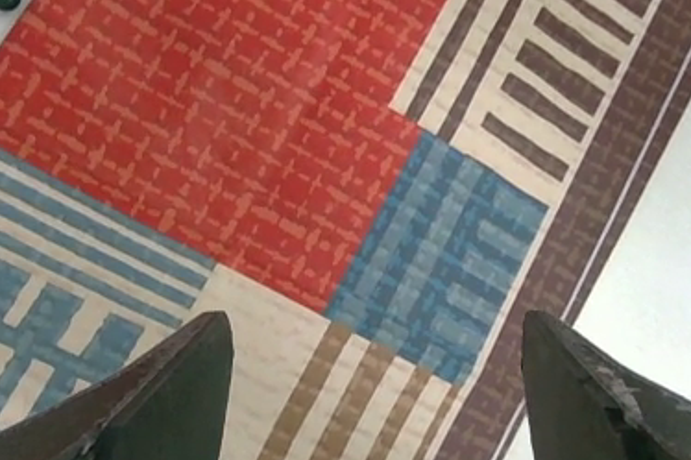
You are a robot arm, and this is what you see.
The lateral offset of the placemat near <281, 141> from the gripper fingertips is 1.4 inches left.
